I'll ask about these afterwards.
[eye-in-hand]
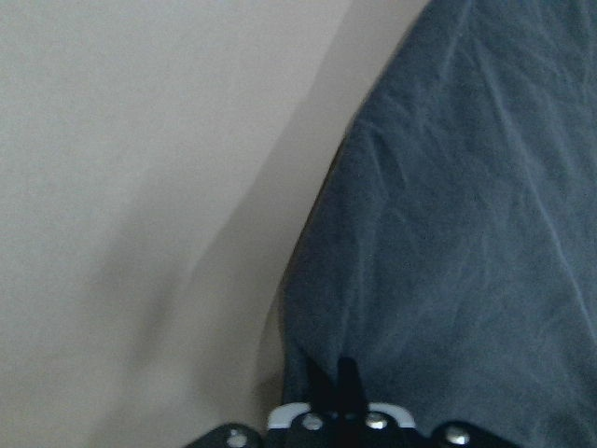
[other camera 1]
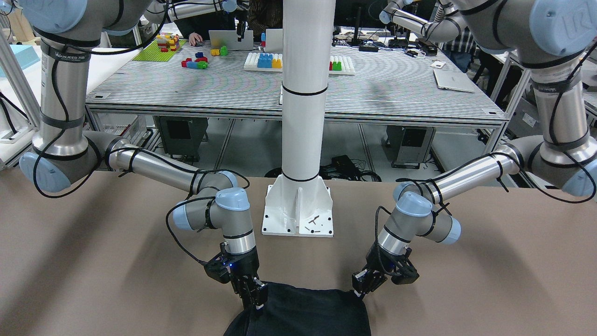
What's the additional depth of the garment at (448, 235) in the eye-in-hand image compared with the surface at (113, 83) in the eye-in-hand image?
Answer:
around 65mm
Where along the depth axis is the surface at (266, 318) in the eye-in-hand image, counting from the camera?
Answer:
around 182mm
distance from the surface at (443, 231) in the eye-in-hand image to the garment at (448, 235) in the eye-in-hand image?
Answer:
around 4mm
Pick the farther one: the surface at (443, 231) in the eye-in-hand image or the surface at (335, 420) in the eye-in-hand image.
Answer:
the surface at (443, 231) in the eye-in-hand image
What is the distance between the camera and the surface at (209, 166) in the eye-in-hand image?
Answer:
around 168mm
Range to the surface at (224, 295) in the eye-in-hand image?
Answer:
around 173mm
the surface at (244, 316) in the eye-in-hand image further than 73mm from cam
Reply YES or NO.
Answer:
YES
